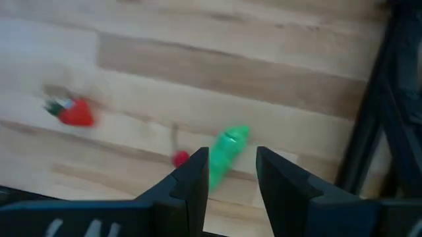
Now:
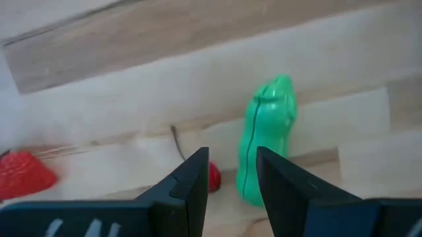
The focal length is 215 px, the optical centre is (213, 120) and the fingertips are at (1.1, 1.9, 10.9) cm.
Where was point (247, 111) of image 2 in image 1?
[218, 135]
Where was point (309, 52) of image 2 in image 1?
[263, 119]
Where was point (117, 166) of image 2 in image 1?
[134, 132]
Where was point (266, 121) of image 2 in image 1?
[226, 147]
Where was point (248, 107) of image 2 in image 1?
[220, 134]
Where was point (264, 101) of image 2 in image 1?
[229, 136]
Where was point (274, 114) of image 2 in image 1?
[229, 144]
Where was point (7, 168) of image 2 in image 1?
[72, 108]
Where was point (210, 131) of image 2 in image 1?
[195, 136]
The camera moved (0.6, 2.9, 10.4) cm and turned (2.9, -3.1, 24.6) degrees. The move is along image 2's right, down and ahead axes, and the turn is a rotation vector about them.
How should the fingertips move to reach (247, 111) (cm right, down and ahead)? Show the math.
Match in image 1: (218, 135)
Lens distortion: small
Without the rotation = (218, 135) rotated by (-2.9, 3.1, -24.6) degrees = (238, 140)
Shift in y = 140 − 111 = 29 px
Pixels from centre = 140 − 120 = 20 px
Depth = (focal length × move down − pixels from centre × move ahead) / shift = (215 × 2.9 − 20 × 10.4) / 29 = (623.5 − 208) / 29 = 415.5 / 29 = 14.3 cm
Right of the camera = (x − centre x) × depth / focal length = (247 − 213) × 14.3 / 215 = 2.3 cm
Down from the camera = (y − centre y) × depth / focal length = (111 − 120) × 14.3 / 215 = -0.6 cm
Offset = (right, down, depth) − fingertips = (2.3, -0.6, 14.3) − (1.1, 1.9, 10.9) = (1.2, -2.5, 3.4) cm
Is that point where the fingertips would close? no
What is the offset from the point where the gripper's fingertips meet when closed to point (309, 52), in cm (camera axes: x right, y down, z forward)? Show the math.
Match in image 1: (263, 119)
Lens distortion: small
Without the rotation = (263, 119) rotated by (-2.9, 3.1, -24.6) degrees = (272, 106)
Shift in y = 106 − 52 = 54 px
Pixels from centre = 106 − 120 = -14 px
Depth = (focal length × move down − pixels from centre × move ahead) / shift = (215 × 2.9 − (-14) × 10.4) / 54 = (623.5 − (-145.6)) / 54 = 769.1 / 54 = 14.2 cm
Right of the camera = (x − centre x) × depth / focal length = (309 − 213) × 14.2 / 215 = 6.3 cm
Down from the camera = (y − centre y) × depth / focal length = (52 − 120) × 14.2 / 215 = -4.5 cm
Offset = (right, down, depth) − fingertips = (6.3, -4.5, 14.2) − (1.1, 1.9, 10.9) = (5.2, -6.4, 3.3) cm
Is that point where the fingertips would close? no
